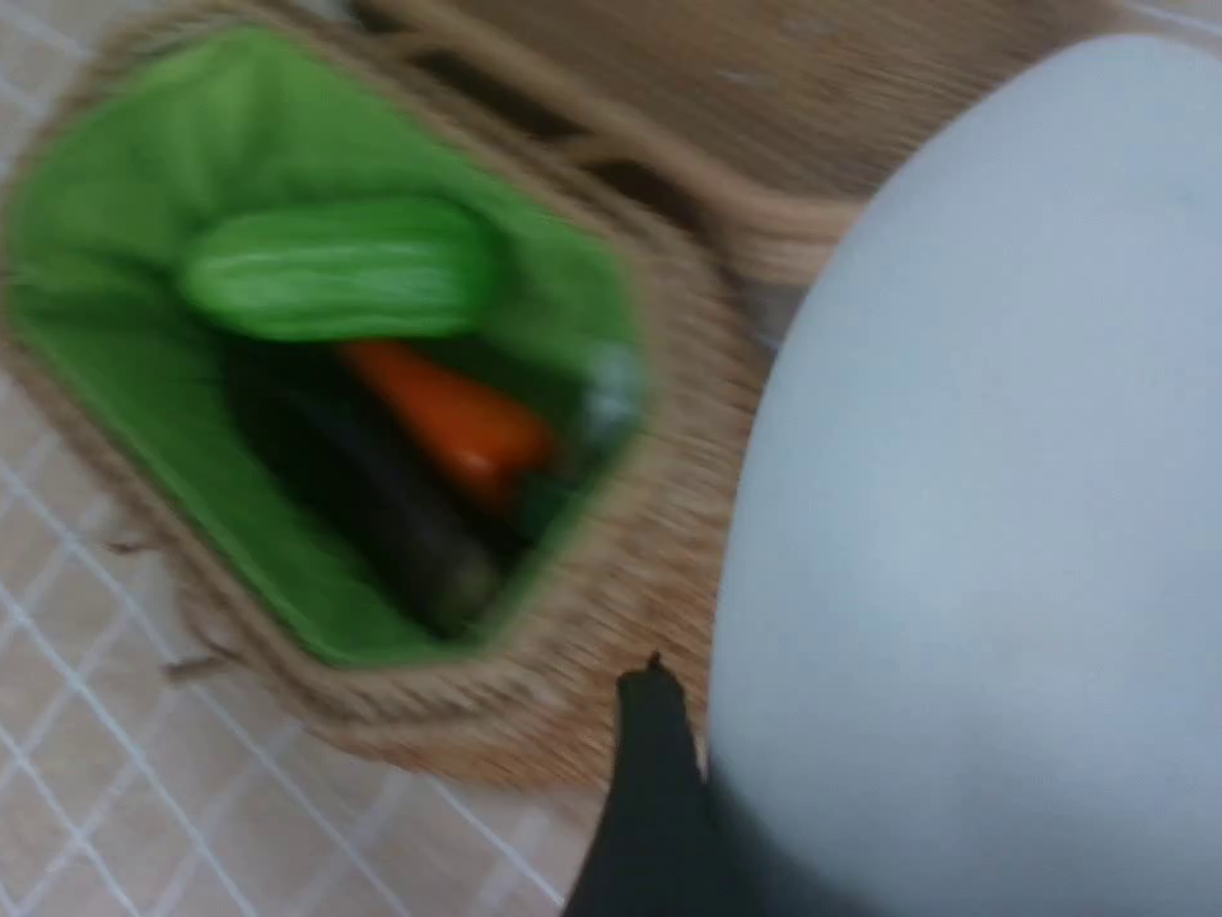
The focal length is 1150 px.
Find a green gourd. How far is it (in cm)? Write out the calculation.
Pixel: (358, 269)
Opposite edges: (339, 203), (344, 339)
Apparent size = sqrt((344 - 339)^2 + (339 - 203)^2) = 136 px
Physical size: about 4.8 cm
Depth = focal length * physical size / apparent size = 1150 * 4.8 / 136 = 40.6 cm
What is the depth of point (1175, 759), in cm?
7.9
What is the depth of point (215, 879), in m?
0.442
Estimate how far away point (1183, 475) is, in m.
0.082
